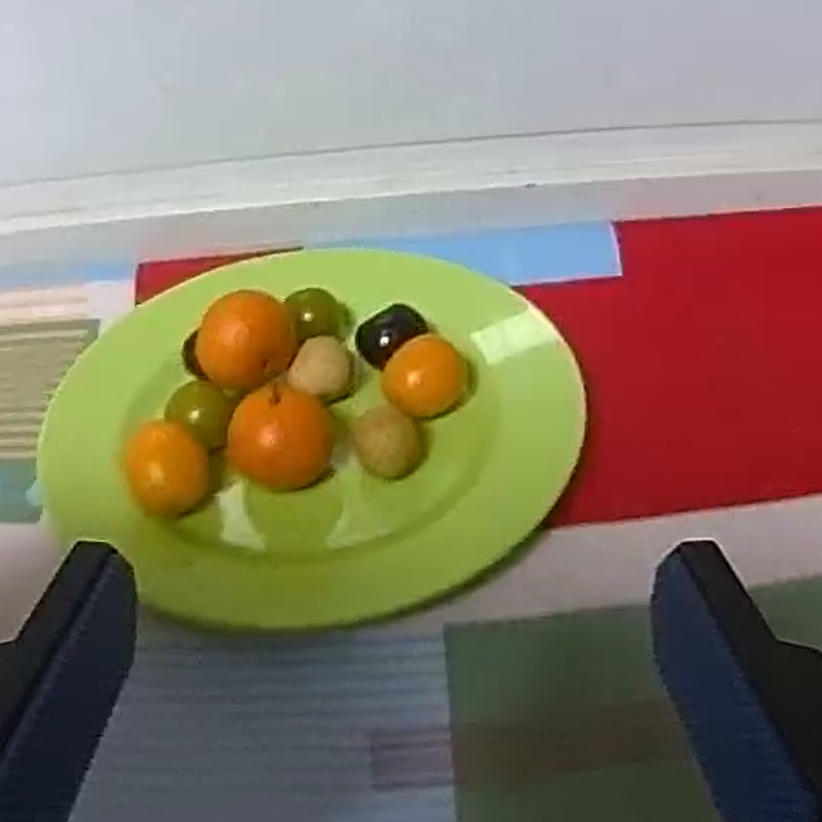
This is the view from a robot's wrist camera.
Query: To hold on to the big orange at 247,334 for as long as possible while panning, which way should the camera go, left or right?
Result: Left
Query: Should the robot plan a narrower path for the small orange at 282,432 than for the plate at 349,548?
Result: Yes
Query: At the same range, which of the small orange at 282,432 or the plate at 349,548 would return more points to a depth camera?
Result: The plate
